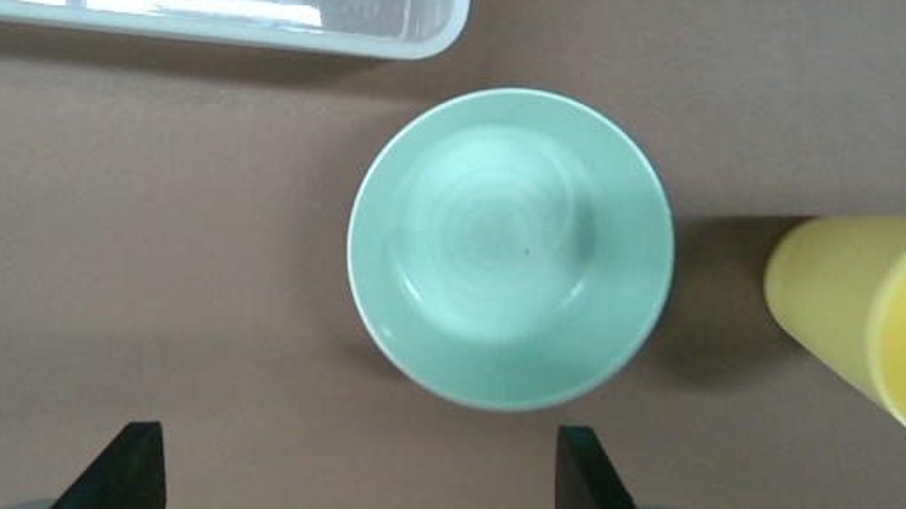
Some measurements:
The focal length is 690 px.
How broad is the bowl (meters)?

I'd put it at 0.122m.

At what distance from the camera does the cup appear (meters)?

Estimated at 0.222m.

